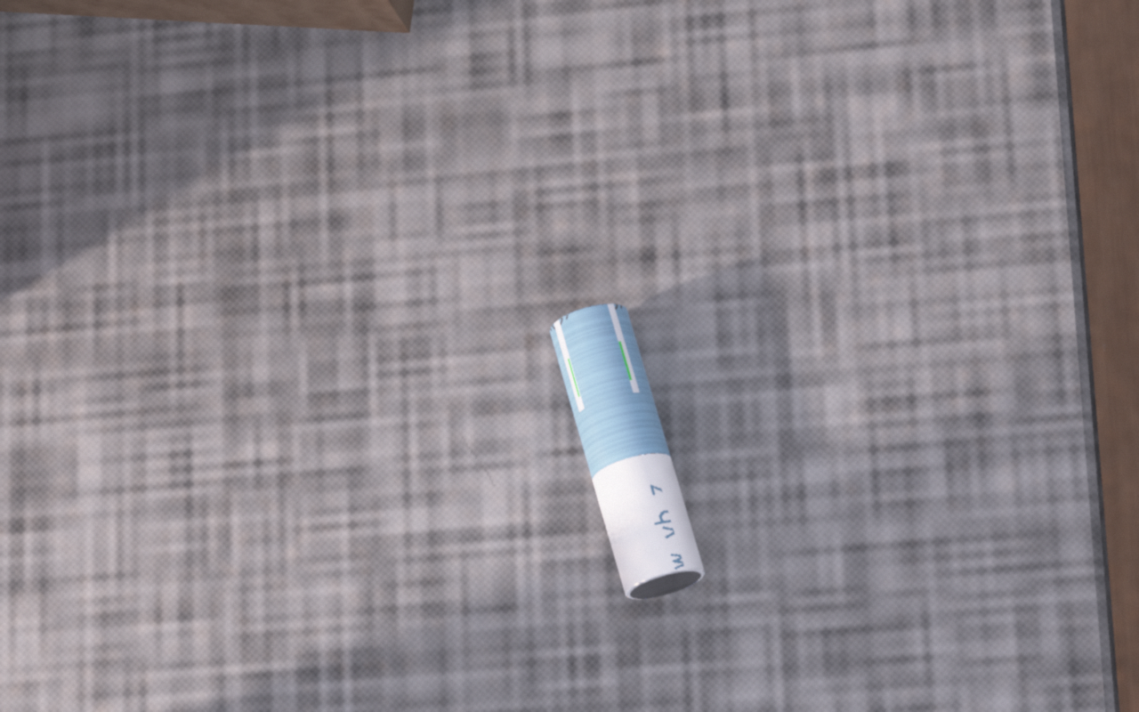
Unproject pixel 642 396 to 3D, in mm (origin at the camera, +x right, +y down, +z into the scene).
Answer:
(16, 9, 840)

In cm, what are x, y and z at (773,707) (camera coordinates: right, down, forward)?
(4.5, 7.8, 82.9)

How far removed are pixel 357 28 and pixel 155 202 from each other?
64mm

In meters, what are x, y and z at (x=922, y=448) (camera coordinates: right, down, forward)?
(0.079, 0.021, 0.839)

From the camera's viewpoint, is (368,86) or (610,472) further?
(368,86)

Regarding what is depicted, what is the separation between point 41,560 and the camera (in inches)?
34.36

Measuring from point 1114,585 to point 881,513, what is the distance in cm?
70.6

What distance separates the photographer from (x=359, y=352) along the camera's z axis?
0.871 metres

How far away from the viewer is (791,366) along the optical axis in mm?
850

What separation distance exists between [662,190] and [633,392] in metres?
0.055

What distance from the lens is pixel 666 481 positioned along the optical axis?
0.833 metres

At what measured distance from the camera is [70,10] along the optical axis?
0.907 m

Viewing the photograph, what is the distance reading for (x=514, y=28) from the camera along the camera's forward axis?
886mm

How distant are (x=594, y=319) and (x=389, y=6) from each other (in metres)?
0.093

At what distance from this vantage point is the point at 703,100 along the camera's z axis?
2.861ft

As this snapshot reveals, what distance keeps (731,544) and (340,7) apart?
158mm

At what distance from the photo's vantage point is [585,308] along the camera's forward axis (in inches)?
33.23

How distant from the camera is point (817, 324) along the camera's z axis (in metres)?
0.852

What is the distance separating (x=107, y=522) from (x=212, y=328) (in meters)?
0.052
